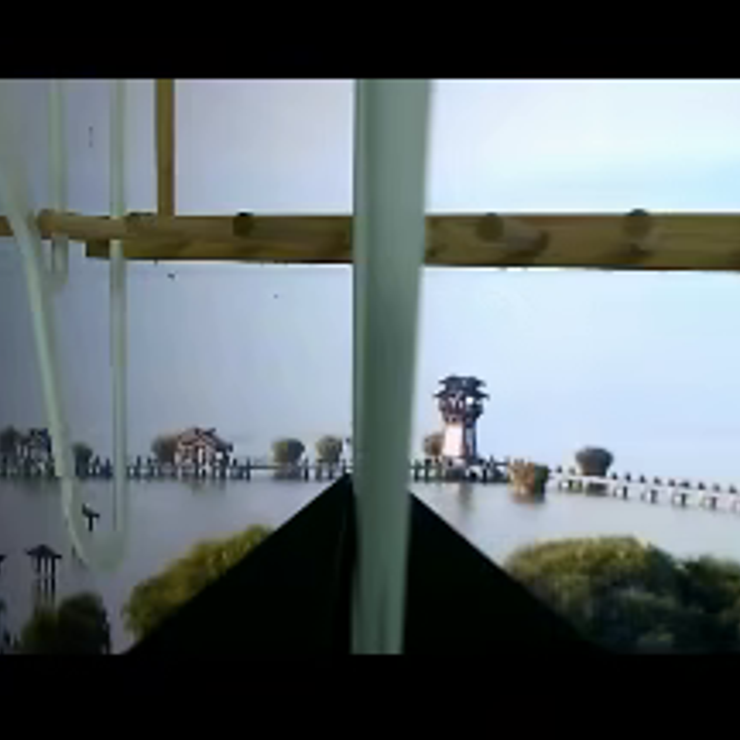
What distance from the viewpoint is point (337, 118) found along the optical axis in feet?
1.150

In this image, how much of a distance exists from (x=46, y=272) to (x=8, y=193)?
0.045 meters

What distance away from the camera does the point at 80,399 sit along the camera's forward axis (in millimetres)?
406

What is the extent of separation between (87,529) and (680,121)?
325mm

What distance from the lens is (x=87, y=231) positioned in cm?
39.7

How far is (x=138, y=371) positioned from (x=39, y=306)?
2.61 inches

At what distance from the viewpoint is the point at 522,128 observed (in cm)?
32.3

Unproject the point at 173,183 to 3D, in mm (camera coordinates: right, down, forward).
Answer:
(-91, -87, 380)

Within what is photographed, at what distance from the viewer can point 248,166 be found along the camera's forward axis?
366 millimetres

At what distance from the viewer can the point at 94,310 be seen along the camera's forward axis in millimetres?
399

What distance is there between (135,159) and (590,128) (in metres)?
0.207

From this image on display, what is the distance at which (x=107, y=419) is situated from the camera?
0.401 metres

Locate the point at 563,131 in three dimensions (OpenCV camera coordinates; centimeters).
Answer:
(7.4, -9.1, 31.8)

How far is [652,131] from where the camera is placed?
0.307 metres

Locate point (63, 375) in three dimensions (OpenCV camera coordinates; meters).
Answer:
(-0.154, 0.003, 0.409)

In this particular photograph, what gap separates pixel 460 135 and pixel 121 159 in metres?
0.165

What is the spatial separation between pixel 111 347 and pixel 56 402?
0.045m

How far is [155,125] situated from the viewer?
38.1 cm
